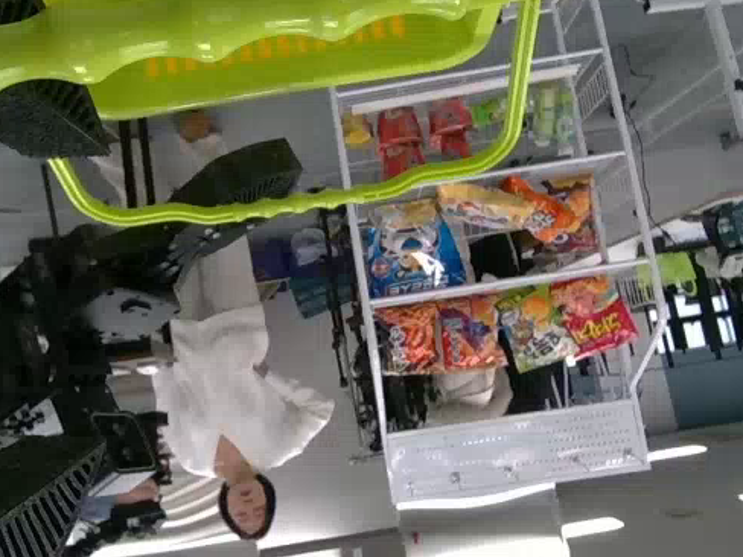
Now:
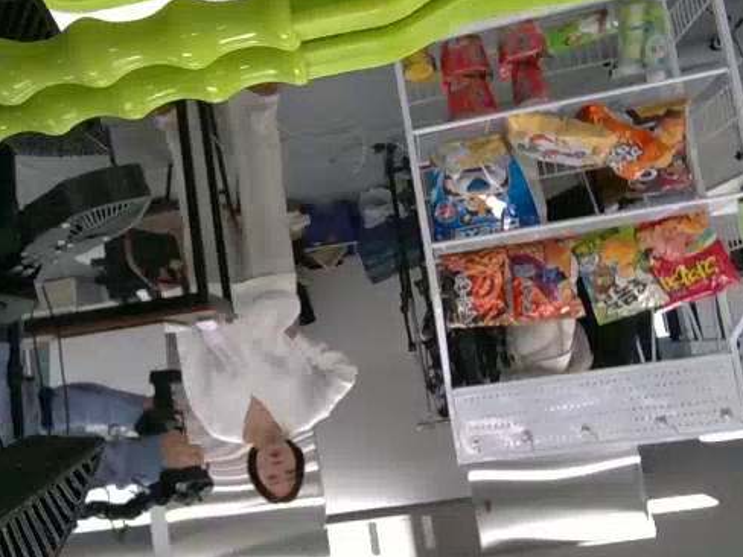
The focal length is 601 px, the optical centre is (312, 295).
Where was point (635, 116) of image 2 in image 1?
[549, 186]
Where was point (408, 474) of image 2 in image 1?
[337, 506]
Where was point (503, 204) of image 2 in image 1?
[433, 262]
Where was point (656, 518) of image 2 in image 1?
[570, 542]
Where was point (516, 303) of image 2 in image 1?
[446, 353]
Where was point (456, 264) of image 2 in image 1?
[390, 316]
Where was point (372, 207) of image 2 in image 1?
[304, 246]
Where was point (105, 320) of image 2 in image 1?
hidden
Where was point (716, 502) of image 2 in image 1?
[622, 525]
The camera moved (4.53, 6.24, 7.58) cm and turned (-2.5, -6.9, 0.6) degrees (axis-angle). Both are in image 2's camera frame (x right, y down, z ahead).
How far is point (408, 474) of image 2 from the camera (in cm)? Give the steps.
In image 1: (337, 506)
Lens distortion: small
With the camera's turn undone = (337, 506) rotated by (2.5, 6.9, -0.6) degrees = (411, 479)
Parallax in y = 479 − 474 = 5 px, too small to triangulate
Estimated depth ≈ 400.1 cm
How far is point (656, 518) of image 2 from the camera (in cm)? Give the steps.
In image 1: (570, 542)
Lens distortion: small
With the camera's turn undone = (570, 542) rotated by (2.5, 6.9, -0.6) degrees = (658, 523)
Parallax in y = 523 − 518 = 5 px, too small to triangulate
Estimated depth ≈ 451.5 cm
